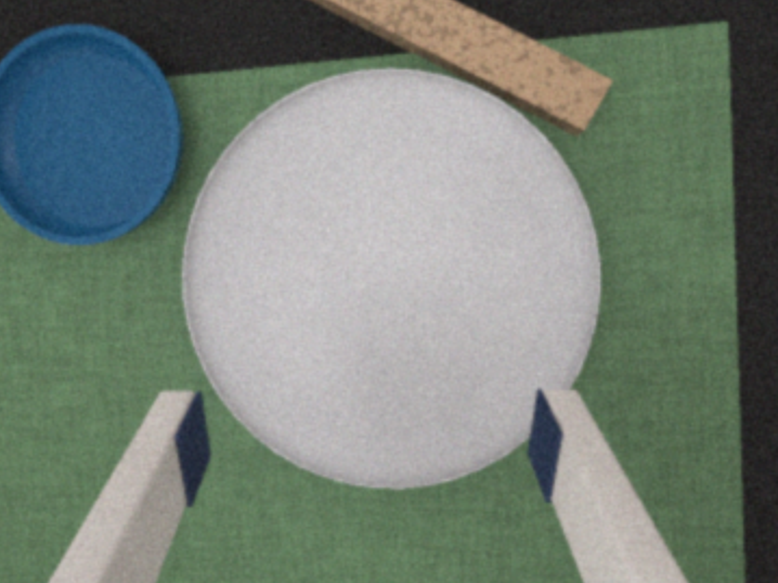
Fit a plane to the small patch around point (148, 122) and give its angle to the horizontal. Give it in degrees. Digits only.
0

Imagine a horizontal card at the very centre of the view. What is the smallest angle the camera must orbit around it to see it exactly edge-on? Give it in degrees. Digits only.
82

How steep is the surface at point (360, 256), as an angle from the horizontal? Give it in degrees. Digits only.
0

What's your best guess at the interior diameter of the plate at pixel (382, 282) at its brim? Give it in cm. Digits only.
22

